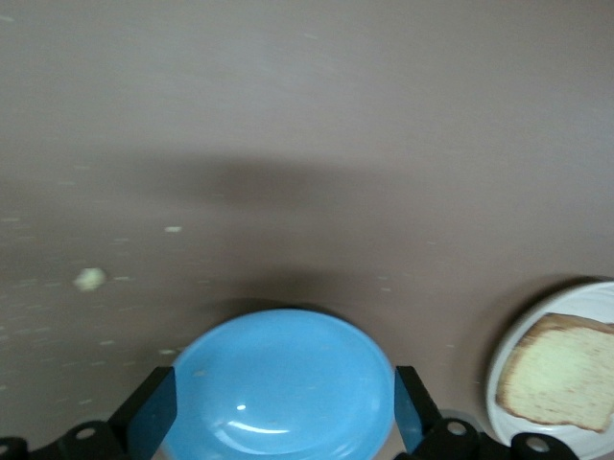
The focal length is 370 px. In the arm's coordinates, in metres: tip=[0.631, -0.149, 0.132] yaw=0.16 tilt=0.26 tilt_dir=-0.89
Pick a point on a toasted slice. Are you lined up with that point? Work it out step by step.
Toasted slice: at (557, 376)
Where the gripper would land: (272, 256)
Gap right in the picture: about 0.274 m
Gap up in the picture: about -0.143 m
Picture right, in the arm's axes = (cos(yaw), sin(yaw)) = (cos(0.16), sin(0.16)) = (0.987, 0.159)
Picture up, in the arm's axes = (-sin(yaw), cos(yaw)) = (-0.159, 0.987)
Move = gap right * picture right + gap up * picture up = 0.274 * (0.987, 0.159) + (-0.143) * (-0.159, 0.987) = (0.293, -0.098) m
Target = tip + move = (0.631, -0.149) + (0.293, -0.098) = (0.924, -0.247) m
Distance to move = sqrt(0.293^2 + (-0.098)^2) = 0.309 m
Lined up (within 0.02 m)? 0.309 >= 0.02, so no
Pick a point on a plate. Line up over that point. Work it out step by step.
Plate: at (286, 383)
Where the gripper would land: (272, 256)
Gap right in the picture: about 0.005 m
Gap up in the picture: about -0.119 m
Picture right, in the arm's axes = (cos(yaw), sin(yaw)) = (cos(0.16), sin(0.16)) = (0.987, 0.159)
Picture up, in the arm's axes = (-sin(yaw), cos(yaw)) = (-0.159, 0.987)
Move = gap right * picture right + gap up * picture up = 0.005 * (0.987, 0.159) + (-0.119) * (-0.159, 0.987) = (0.024, -0.117) m
Target = tip + move = (0.631, -0.149) + (0.024, -0.117) = (0.655, -0.266) m
Distance to move = sqrt(0.024^2 + (-0.117)^2) = 0.119 m
Already lined up (within 0.02 m)? 0.119 >= 0.02, so no
